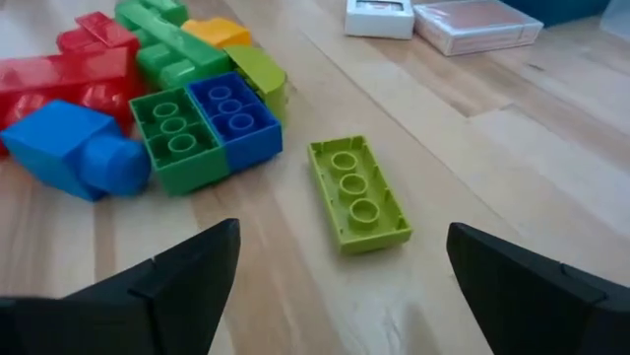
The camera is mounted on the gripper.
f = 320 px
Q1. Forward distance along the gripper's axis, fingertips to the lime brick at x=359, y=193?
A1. 1.7 in forward.

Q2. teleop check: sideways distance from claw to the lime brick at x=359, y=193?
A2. Estimate: 0.4 in to the right.

